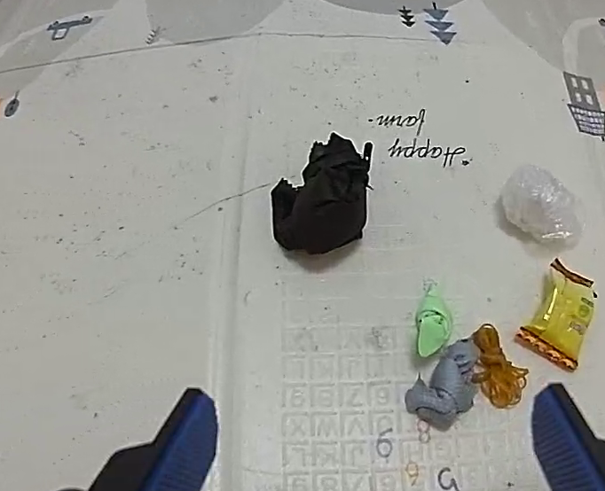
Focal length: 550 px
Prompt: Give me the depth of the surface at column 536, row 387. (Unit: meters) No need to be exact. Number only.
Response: 0.43

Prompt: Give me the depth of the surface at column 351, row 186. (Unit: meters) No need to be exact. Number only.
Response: 0.46

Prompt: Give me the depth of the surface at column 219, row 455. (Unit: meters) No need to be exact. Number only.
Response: 0.42

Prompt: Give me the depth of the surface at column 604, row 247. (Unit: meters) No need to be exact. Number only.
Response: 0.49

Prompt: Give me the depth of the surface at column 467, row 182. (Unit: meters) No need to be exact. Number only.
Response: 0.53

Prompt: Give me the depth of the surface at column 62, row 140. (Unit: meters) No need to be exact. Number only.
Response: 0.59

